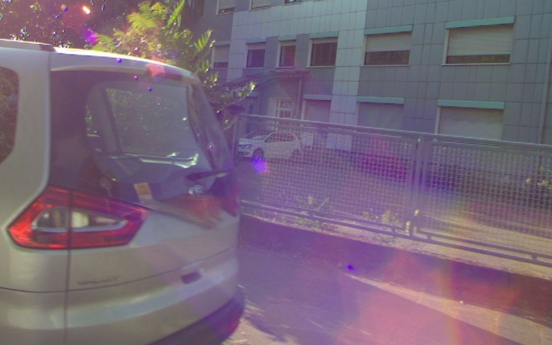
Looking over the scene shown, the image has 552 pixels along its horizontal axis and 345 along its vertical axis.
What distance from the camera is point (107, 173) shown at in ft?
7.13

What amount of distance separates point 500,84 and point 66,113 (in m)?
22.6

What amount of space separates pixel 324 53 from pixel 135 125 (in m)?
33.2

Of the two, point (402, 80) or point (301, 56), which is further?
point (301, 56)

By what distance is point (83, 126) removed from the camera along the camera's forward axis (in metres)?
2.26

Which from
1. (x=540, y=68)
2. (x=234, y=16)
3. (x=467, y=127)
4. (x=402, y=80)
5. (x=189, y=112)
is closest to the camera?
(x=189, y=112)

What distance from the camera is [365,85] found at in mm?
27216

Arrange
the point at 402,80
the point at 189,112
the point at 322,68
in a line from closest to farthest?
1. the point at 189,112
2. the point at 402,80
3. the point at 322,68

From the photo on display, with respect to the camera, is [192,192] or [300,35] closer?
[192,192]

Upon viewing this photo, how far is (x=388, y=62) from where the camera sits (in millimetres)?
26637

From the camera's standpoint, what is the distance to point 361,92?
90.0 ft

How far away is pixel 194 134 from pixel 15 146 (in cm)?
108

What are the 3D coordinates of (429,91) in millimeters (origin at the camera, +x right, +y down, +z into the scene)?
(6187, -3283, 24784)

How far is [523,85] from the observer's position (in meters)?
22.0

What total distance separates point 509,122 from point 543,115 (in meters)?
1.22

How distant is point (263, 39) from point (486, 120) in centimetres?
1376

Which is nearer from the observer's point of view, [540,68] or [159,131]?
[159,131]

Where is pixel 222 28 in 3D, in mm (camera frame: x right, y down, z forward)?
(-3428, -8837, 35717)

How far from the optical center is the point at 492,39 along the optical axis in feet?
76.0

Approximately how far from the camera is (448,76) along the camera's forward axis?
2418 cm

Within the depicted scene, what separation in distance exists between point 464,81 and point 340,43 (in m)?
6.84

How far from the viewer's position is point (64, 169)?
2078 mm

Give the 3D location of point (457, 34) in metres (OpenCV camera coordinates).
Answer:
(7.15, -5.38, 24.18)
